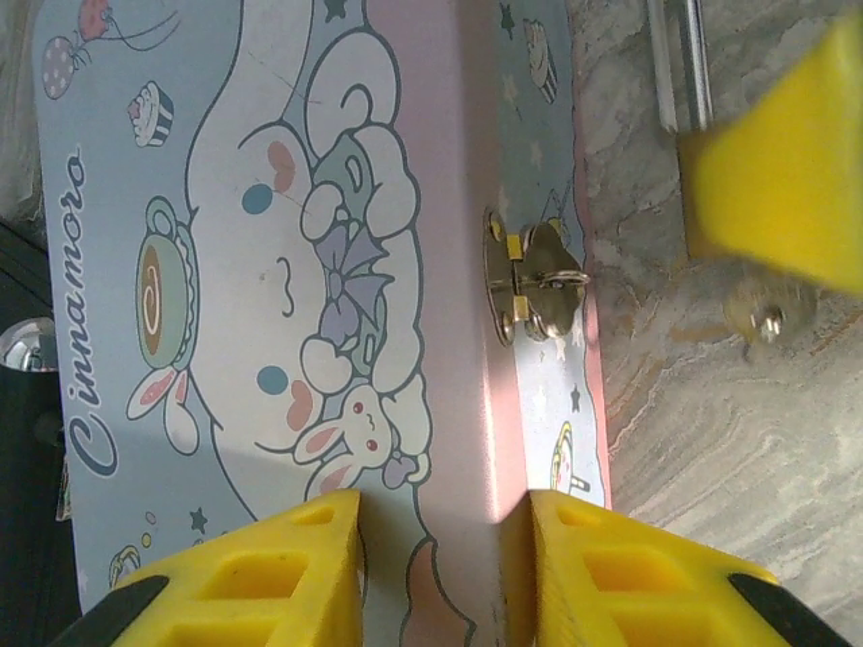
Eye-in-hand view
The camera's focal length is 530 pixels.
How much more must the gripper move forward for its fingers to be level with the pastel cartoon tin near [271, 270]? Give it in m. Number only.
=> 0.026
Should the TCP slide left or right to align with the pastel cartoon tin near [271, 270]?
=> left
